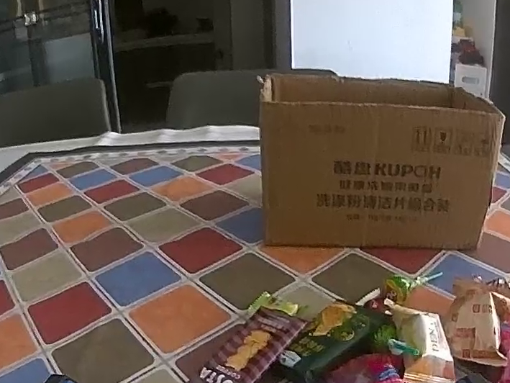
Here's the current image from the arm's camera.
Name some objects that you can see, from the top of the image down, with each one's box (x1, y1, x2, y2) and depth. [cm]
1. gray chair: [166, 69, 336, 129]; 88.0 cm
2. brown cardboard box: [260, 75, 504, 250]; 39.2 cm
3. brown snack packet: [448, 279, 507, 366]; 29.3 cm

